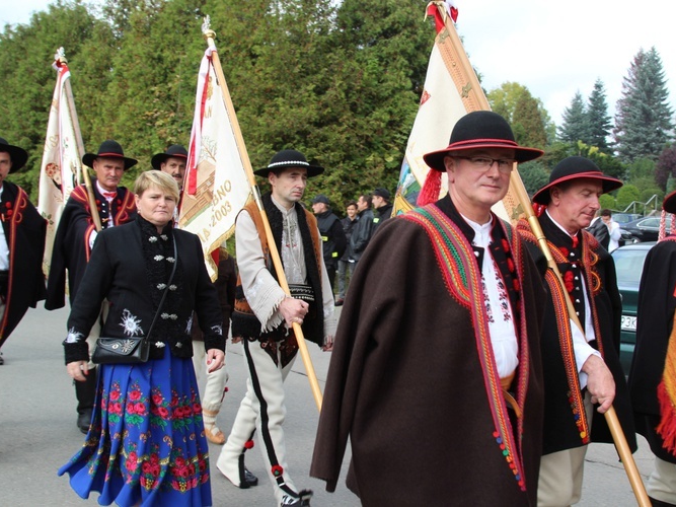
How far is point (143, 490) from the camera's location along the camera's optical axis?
405 cm

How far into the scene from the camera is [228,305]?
6.75 metres

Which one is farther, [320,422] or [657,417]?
[657,417]

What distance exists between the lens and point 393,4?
16.5 meters

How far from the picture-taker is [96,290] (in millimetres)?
4138

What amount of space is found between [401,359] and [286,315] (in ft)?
5.88

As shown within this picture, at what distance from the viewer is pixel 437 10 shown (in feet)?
15.4

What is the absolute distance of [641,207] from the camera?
1742 inches

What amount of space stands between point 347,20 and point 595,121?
65.3 meters

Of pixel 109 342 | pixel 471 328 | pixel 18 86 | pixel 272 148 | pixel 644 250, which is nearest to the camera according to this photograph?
pixel 471 328

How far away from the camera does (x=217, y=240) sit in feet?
18.1

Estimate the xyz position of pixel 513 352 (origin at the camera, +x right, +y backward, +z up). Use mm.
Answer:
(654, -2966, -369)

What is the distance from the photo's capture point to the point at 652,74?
3080 inches

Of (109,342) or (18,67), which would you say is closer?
(109,342)

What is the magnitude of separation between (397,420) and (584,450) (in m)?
1.44

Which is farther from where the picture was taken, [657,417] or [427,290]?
[657,417]

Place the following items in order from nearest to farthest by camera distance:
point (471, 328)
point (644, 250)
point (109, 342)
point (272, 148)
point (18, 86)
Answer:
point (471, 328) < point (109, 342) < point (644, 250) < point (272, 148) < point (18, 86)

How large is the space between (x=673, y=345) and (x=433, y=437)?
132 centimetres

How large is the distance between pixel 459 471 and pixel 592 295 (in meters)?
1.58

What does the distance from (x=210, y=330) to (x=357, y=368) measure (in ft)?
6.01

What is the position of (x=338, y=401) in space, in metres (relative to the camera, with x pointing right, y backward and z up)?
(0.00, -2.87, -0.53)

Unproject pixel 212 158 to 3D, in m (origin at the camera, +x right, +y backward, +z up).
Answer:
(-0.93, -5.91, 0.70)

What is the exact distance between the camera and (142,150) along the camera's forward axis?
58.6ft
